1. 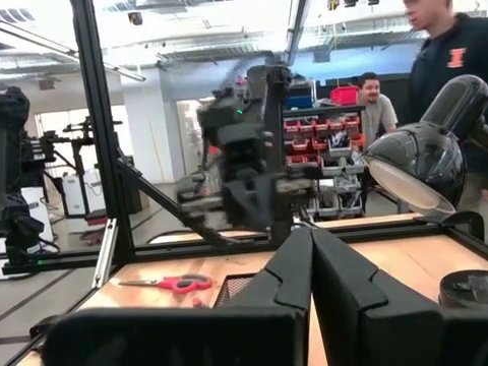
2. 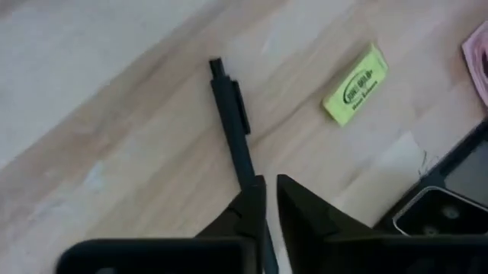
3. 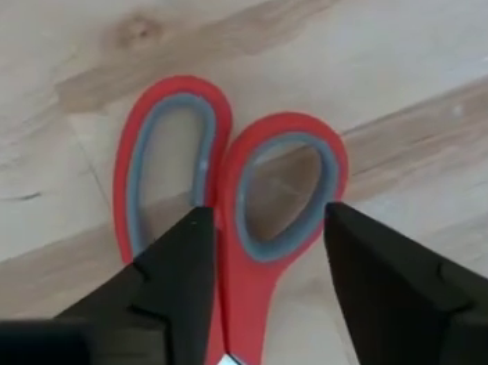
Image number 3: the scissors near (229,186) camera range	0.137 m
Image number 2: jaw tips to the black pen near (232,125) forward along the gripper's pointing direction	0.027 m
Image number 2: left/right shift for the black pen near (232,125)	left by 0.017 m
